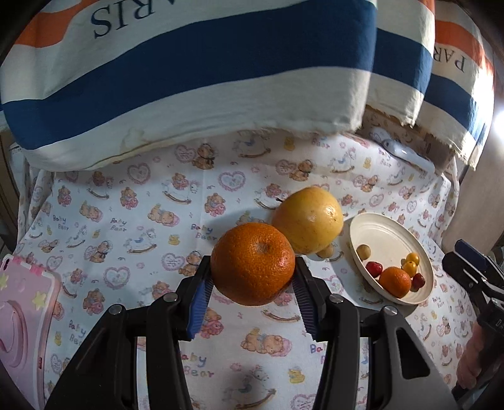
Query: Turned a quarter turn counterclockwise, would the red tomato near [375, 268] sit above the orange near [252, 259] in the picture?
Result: yes
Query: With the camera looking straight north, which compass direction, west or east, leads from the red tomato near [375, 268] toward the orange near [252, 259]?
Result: west
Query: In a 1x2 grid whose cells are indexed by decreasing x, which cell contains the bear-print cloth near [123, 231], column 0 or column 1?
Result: column 1
